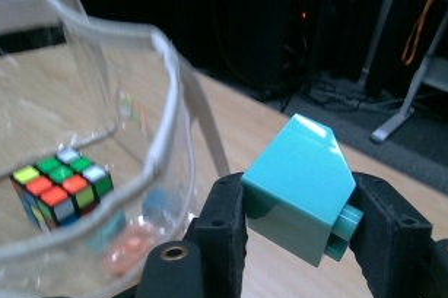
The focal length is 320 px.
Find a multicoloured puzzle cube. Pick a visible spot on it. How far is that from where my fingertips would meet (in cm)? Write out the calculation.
Where the fingertips would meet: pixel (296, 194), depth ≈ 11.2 cm
Multicoloured puzzle cube: pixel (62, 186), depth ≈ 26.3 cm
Ahead = object depth - fingertip depth = 26.3 - 11.2 = 15.1 cm
Right of the fingertips ≈ -18.3 cm
Down from the fingertips ≈ 0.3 cm
Total distance = √(ahead² + right² + down²) = √(15.1² + (-18.3)² + 0.3²) = 23.7 cm
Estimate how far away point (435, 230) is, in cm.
36.4
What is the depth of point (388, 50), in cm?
187.9
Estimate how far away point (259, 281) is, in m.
0.286
